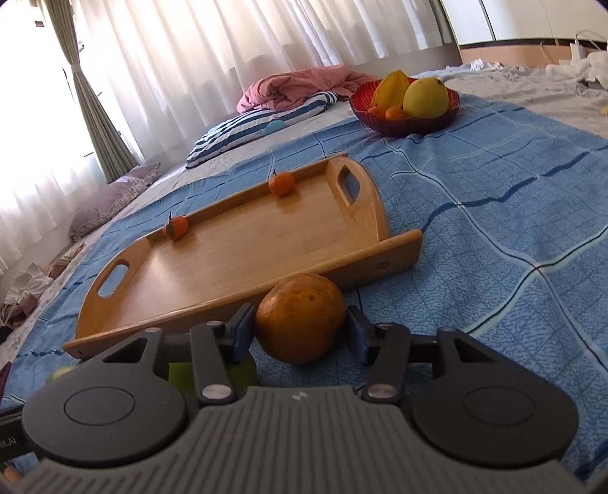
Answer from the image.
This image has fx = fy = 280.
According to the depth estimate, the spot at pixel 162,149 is 1.640 meters from the camera.
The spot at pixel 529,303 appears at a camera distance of 0.105 meters.
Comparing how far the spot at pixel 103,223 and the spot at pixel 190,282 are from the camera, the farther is the spot at pixel 103,223.
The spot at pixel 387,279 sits 0.185 meters from the camera.
